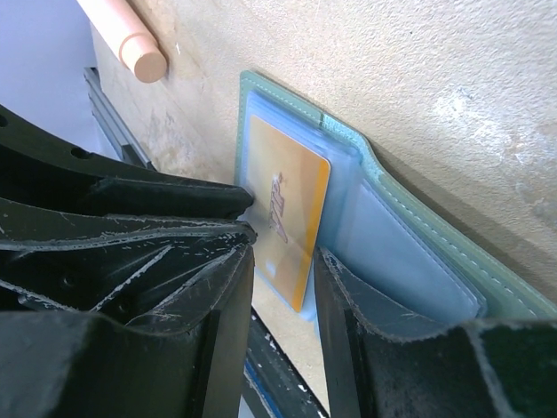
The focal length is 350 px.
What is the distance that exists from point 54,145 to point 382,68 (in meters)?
0.14

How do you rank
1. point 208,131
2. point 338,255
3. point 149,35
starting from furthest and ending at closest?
point 149,35, point 208,131, point 338,255

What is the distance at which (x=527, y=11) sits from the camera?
0.08 m

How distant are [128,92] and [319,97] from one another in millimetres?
310

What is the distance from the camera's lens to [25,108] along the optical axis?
1.678ft

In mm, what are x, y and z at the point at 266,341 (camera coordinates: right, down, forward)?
(-8, 93, 244)

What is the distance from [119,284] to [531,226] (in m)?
0.15

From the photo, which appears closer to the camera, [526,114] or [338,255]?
[526,114]

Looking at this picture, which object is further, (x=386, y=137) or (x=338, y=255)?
(x=338, y=255)

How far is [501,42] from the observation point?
0.08 metres

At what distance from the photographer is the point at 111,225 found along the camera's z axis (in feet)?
0.46

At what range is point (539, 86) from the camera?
77mm

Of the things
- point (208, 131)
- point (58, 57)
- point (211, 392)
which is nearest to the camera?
point (211, 392)

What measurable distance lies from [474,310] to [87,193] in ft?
0.52

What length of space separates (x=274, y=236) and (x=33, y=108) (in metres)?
0.53

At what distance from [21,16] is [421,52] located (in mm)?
543

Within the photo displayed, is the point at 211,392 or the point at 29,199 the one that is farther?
the point at 29,199

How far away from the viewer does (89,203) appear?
0.533ft

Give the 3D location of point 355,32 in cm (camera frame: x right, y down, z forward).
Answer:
(2.6, -5.8, 11.5)

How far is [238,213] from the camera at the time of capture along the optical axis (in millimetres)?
182

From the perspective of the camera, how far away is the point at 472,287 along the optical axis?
98 millimetres

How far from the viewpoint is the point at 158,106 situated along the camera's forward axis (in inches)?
11.98

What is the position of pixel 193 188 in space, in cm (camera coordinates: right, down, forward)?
(-4.0, -0.9, 16.6)
